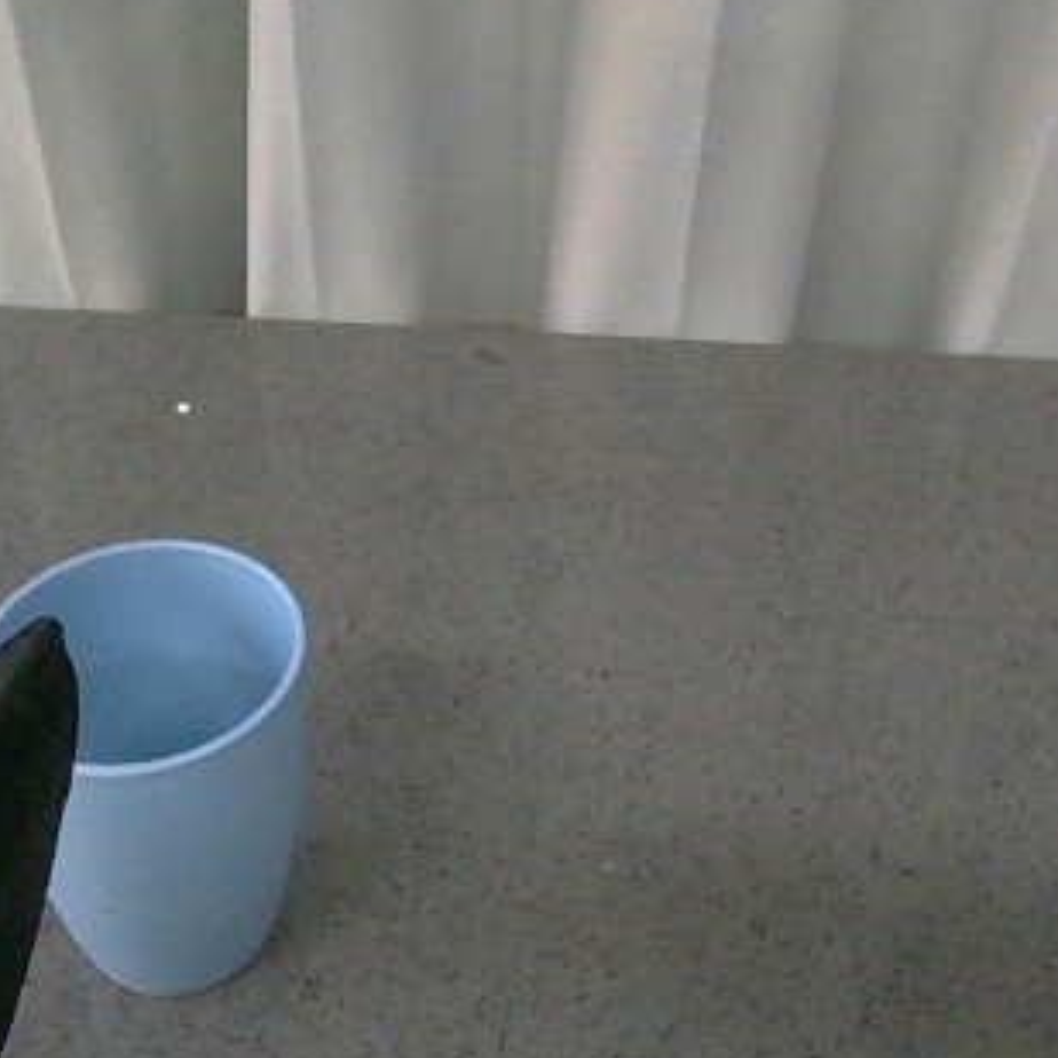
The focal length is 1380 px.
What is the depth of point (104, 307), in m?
0.69
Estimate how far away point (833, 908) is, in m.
0.40
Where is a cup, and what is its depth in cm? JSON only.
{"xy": [183, 637], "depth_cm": 37.8}
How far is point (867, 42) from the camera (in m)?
0.60
